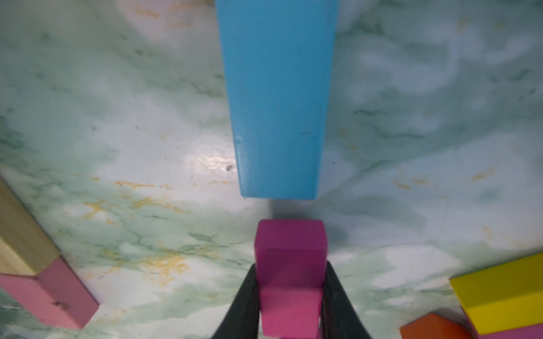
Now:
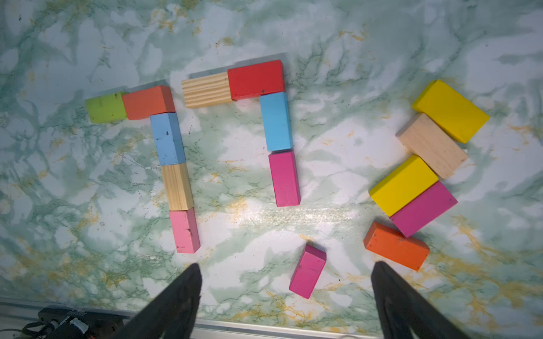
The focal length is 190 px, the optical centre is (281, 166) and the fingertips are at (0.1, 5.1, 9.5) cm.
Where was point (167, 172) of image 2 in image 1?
out of view
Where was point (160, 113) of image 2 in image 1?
out of view
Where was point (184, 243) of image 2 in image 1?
[54, 318]
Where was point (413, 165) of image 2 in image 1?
out of view
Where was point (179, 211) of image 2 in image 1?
[15, 276]
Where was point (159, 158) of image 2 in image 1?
out of view
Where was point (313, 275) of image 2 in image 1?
out of view
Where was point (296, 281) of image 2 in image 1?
out of view
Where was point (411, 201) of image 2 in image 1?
out of view
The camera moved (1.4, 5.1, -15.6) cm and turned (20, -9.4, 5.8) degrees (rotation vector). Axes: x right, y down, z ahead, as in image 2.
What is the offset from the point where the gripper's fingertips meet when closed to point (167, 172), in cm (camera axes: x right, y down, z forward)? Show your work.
Same point in image 1: out of view, so can't triangulate
Estimated depth ~ 24.7 cm
Right of the camera ~ -15.0 cm
Down from the camera ~ 0.7 cm
Offset = (right, down, depth) - fingertips = (-15.0, 0.7, 24.7) - (0.1, 5.1, 9.5) = (-15.1, -4.4, 15.2) cm
Between the fingers? no
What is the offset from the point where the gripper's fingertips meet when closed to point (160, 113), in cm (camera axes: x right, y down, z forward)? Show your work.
Same point in image 1: out of view, so can't triangulate
Estimated depth ~ 23.5 cm
Right of the camera ~ -15.1 cm
Down from the camera ~ -6.0 cm
Offset = (right, down, depth) - fingertips = (-15.1, -6.0, 23.5) - (0.1, 5.1, 9.5) = (-15.2, -11.1, 14.0) cm
Between the fingers? no
